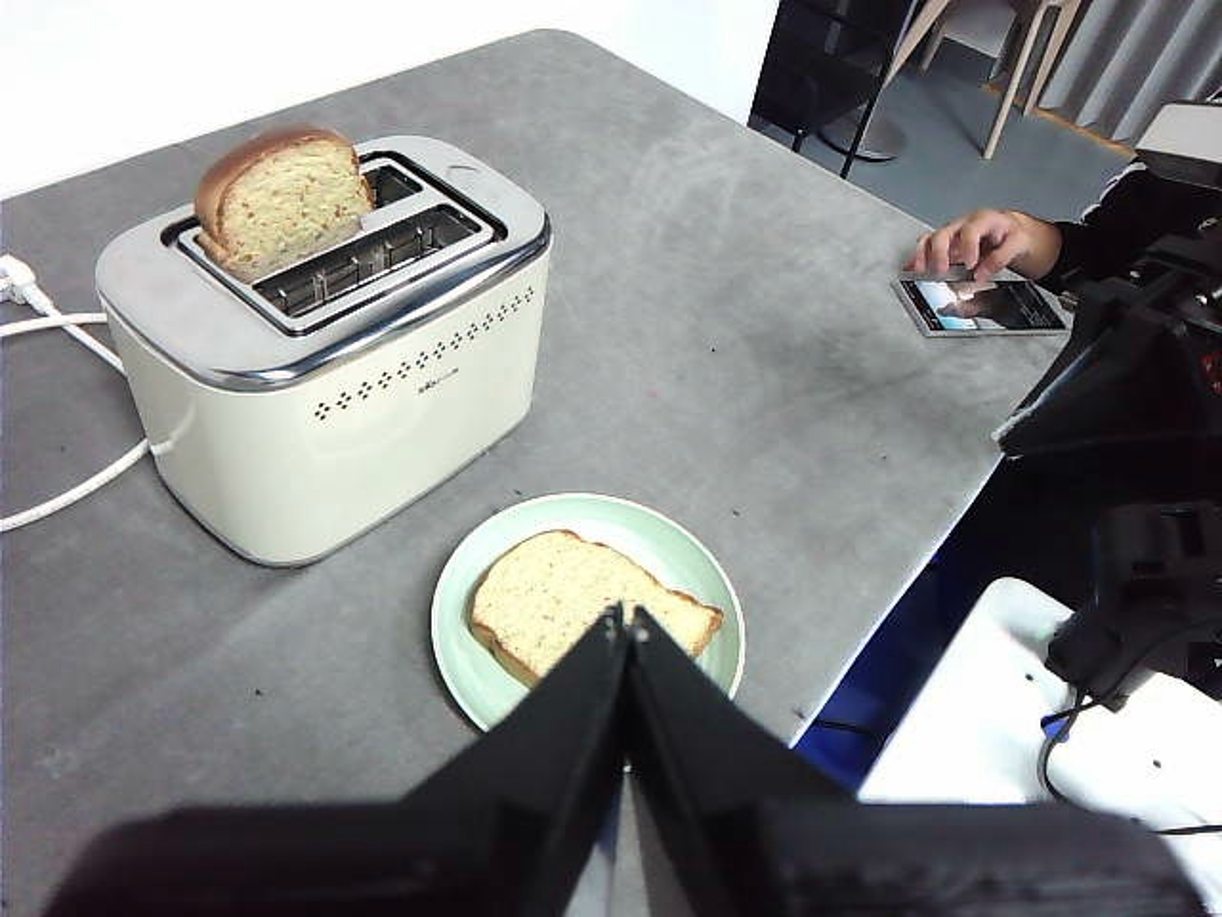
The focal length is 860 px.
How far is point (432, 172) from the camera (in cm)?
56.1
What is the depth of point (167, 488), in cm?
58.6
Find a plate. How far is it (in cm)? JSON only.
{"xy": [634, 530], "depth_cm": 61.9}
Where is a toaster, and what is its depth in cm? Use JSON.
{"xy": [316, 392], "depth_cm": 44.8}
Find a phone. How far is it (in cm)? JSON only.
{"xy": [957, 306], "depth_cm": 87.8}
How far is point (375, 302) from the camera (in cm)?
47.1
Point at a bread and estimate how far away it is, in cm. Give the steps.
Location: (287, 195)
Edge pixels: (203, 232), (358, 162)
Apparent size = sqrt((358 - 203)^2 + (232 - 162)^2) = 170 px
Real size: about 9.8 cm
Distance = focal length * real size / apparent size = 860 * 9.8 / 170 = 49.6 cm
